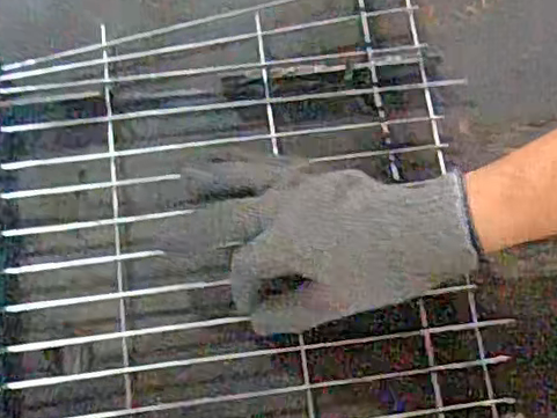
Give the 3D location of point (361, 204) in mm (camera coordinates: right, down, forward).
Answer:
(50, -3, 410)

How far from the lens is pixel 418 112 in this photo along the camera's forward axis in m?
0.504

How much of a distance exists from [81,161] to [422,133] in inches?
9.59

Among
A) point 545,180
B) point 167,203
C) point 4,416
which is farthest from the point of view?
point 167,203

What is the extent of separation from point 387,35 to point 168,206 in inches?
8.34

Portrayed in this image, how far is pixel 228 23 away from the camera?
52.3 cm

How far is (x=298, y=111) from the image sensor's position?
50.9 cm

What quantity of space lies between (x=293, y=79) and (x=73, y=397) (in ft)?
0.870

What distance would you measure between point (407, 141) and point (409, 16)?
10.5 cm

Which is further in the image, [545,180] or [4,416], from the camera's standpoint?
[4,416]

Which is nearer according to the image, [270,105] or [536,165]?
[536,165]

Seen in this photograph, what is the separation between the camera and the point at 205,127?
0.506m

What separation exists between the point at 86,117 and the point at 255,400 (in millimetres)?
231

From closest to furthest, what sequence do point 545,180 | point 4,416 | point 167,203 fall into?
point 545,180, point 4,416, point 167,203

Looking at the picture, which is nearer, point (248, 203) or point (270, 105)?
point (248, 203)

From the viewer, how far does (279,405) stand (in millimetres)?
442

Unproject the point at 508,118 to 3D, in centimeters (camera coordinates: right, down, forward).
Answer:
(16.8, -6.6, 50.4)

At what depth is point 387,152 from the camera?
1.604 ft

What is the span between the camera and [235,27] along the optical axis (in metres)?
0.521

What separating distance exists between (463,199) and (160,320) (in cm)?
21.2

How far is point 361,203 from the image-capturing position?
1.345ft

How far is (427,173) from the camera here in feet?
1.600

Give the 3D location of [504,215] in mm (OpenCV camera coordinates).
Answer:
(130, 4, 396)
